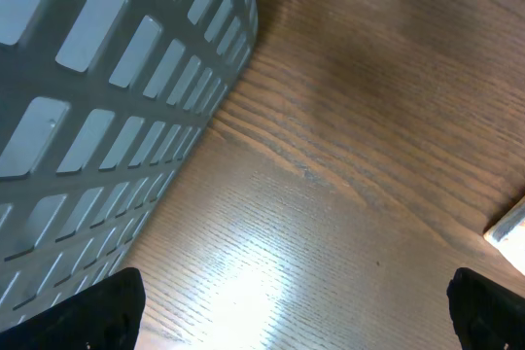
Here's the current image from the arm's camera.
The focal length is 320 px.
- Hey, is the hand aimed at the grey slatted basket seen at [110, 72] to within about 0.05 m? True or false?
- false
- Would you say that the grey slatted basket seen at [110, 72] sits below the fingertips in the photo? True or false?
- False.
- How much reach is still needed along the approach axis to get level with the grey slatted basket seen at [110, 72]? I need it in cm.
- Around 4.9 cm to go.
